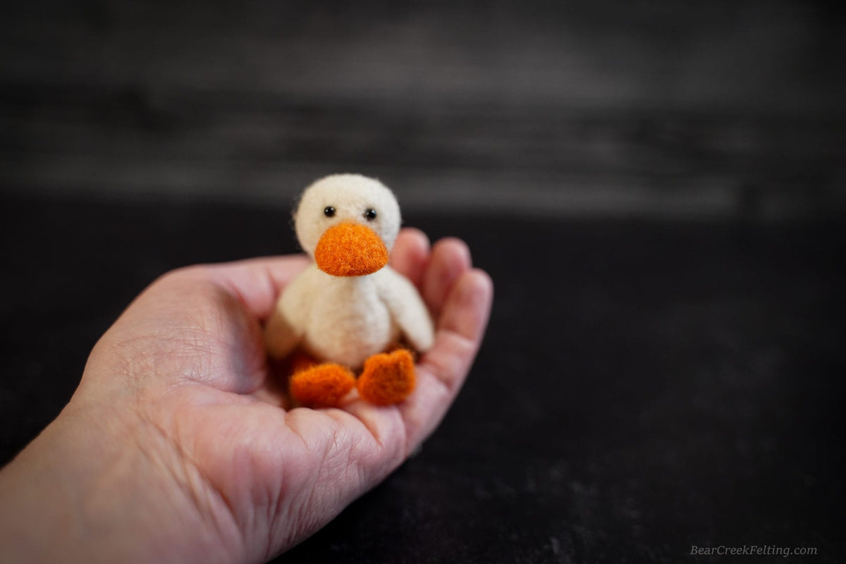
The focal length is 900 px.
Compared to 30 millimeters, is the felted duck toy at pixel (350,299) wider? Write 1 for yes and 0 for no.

1

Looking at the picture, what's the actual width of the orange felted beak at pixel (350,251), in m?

0.022 meters.

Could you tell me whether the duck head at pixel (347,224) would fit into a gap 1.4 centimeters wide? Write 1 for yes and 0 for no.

0

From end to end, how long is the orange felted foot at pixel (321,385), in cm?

2.1 centimeters.

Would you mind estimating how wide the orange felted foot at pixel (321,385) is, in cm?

1.4 centimeters.

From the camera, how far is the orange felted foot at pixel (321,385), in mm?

292 millimeters.

